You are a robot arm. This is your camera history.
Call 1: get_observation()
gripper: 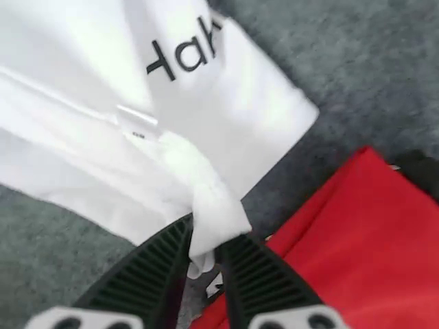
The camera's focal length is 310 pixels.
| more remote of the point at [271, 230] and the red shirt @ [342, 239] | The point at [271, 230] |
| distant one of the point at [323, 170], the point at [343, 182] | The point at [323, 170] |
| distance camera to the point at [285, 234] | 178 mm |
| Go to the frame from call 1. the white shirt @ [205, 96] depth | 160 mm |
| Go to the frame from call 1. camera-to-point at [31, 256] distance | 189 mm |
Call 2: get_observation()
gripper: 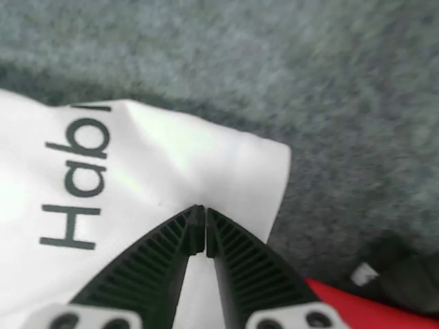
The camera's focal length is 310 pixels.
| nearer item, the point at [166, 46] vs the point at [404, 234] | The point at [166, 46] |
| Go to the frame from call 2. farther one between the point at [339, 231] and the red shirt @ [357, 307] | The point at [339, 231] |
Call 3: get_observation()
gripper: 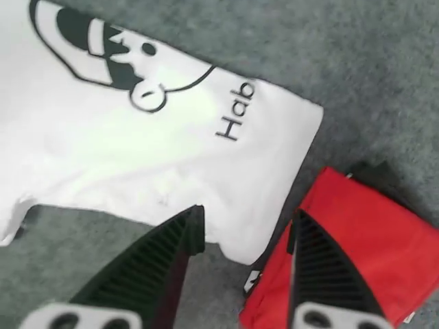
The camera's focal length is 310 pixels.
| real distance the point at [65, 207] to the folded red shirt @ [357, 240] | 236 mm |
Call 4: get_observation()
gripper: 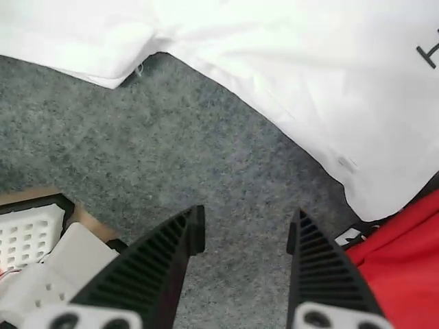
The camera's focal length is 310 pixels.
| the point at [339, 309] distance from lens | 75 mm |
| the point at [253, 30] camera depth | 190 mm |
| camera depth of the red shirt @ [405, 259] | 210 mm |
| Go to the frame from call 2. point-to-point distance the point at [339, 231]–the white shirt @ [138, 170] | 90 mm |
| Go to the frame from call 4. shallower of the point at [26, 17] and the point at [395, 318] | The point at [26, 17] |
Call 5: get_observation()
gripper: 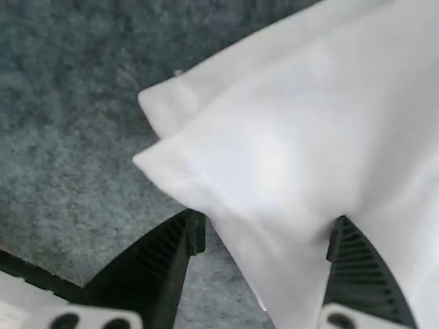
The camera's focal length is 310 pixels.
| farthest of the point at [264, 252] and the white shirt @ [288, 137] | The point at [264, 252] |
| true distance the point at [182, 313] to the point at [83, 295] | 97 mm |
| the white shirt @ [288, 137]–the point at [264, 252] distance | 56 mm |
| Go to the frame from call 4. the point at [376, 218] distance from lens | 219 mm |
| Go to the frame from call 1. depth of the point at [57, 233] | 187 mm |
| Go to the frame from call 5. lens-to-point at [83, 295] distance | 80 mm |
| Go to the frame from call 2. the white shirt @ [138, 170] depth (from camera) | 122 mm |
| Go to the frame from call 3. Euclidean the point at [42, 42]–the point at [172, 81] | 96 mm |
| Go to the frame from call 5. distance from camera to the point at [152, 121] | 105 mm |
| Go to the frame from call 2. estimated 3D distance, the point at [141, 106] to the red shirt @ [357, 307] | 107 mm |
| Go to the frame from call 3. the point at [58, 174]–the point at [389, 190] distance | 272 mm |
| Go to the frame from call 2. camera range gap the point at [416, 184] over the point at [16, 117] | 26 mm |
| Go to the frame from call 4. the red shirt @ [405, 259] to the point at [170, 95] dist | 193 mm |
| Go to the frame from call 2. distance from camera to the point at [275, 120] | 119 mm |
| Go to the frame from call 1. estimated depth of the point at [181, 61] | 150 mm |
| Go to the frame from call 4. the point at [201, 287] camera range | 267 mm |
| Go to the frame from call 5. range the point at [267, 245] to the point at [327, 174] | 42 mm |
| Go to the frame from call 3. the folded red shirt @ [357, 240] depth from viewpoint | 247 mm |
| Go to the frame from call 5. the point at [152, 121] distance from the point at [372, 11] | 73 mm |
